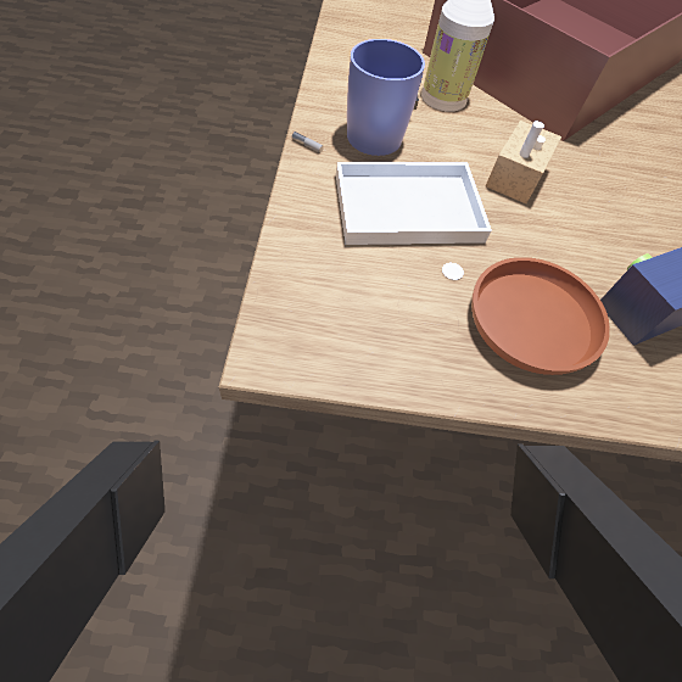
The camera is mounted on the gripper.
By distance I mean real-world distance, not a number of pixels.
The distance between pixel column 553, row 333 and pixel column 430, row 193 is 23.1 centimeters.
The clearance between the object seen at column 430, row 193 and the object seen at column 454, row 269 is 3.1 centimeters.
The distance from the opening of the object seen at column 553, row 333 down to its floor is 1.8 centimeters.
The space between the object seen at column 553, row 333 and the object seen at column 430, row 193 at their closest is 4.5 centimeters.
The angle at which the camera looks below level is 58 deg.
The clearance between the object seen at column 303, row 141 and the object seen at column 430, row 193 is 4.3 centimeters.
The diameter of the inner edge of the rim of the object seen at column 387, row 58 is 8.2 centimeters.
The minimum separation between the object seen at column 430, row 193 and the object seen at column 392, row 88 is 3.6 centimeters.
